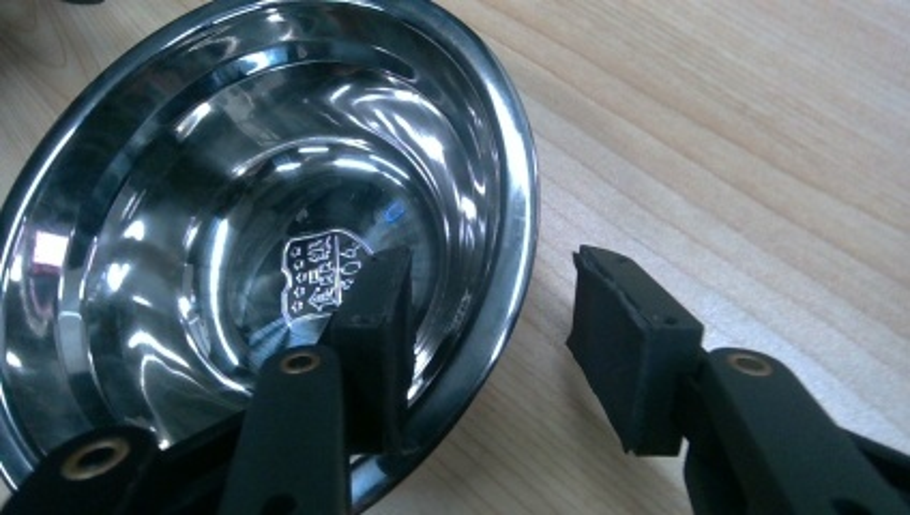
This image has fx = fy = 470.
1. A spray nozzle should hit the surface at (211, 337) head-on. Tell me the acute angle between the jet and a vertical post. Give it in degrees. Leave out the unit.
23
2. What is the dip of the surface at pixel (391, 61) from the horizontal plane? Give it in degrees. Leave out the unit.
65
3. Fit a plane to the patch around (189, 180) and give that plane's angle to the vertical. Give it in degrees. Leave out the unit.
42
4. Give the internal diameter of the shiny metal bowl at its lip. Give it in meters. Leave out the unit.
0.121
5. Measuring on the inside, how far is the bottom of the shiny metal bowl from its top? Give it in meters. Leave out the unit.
0.042
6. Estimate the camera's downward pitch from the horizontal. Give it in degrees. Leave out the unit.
67
